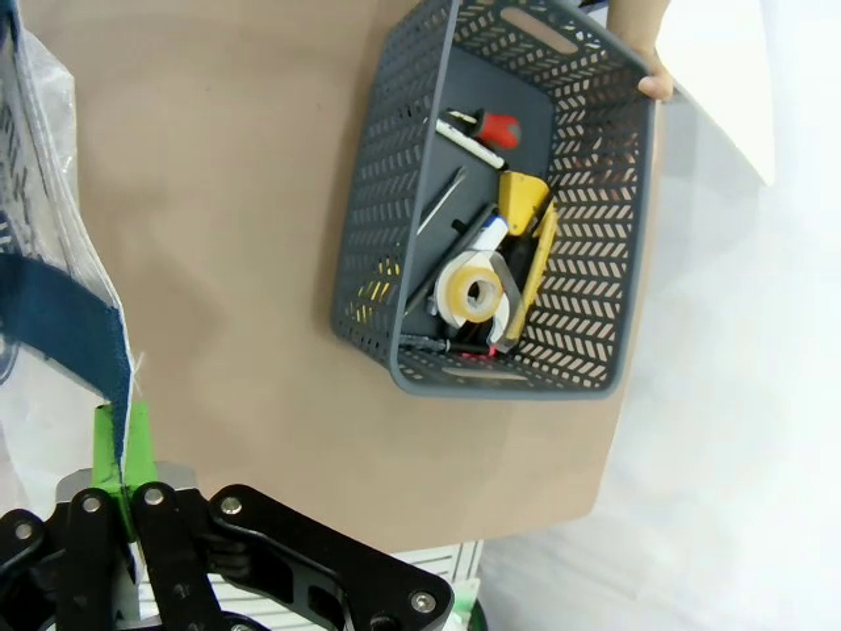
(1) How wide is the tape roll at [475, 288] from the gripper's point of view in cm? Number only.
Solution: 4.6
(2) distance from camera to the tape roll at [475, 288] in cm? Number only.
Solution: 38.7
